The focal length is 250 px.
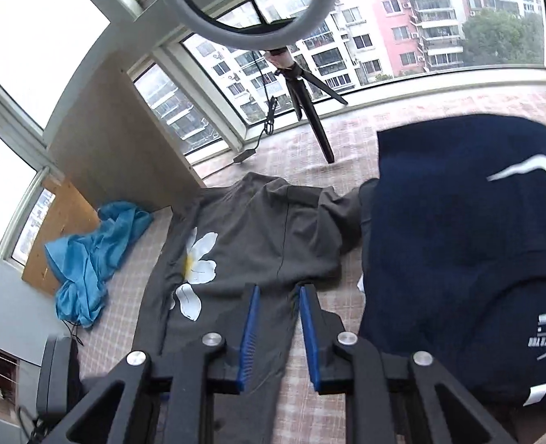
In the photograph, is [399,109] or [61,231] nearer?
[399,109]

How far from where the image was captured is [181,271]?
1.609 ft

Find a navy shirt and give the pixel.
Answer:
(463,247)

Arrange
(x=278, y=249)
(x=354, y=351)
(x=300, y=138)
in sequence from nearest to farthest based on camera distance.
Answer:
(x=354, y=351), (x=278, y=249), (x=300, y=138)

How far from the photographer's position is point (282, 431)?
25.3cm

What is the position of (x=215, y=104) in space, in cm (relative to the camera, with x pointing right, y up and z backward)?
(-13.6, 27.8, -54.1)

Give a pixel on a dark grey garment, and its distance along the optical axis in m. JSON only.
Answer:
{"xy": [262, 231], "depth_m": 0.442}

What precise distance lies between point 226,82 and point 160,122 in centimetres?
18.5

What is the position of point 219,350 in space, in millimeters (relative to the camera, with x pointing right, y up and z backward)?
(-18, -42, -74)

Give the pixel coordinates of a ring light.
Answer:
(250, 5)

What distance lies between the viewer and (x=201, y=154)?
73.5cm

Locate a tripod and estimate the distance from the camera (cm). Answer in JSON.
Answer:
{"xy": [315, 116], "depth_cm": 41.3}

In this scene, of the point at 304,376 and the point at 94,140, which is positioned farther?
the point at 94,140

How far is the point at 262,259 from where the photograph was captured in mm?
409

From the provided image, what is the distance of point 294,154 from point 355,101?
0.202 m

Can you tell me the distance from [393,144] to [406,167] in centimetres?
3.8

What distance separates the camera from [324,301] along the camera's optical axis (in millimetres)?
332

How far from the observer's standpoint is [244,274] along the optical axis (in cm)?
41.2

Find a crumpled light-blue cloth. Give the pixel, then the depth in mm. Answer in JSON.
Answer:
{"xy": [90, 255], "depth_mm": 676}

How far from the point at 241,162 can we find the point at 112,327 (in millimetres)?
569

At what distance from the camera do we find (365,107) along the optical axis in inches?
20.47

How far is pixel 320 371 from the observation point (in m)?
0.069
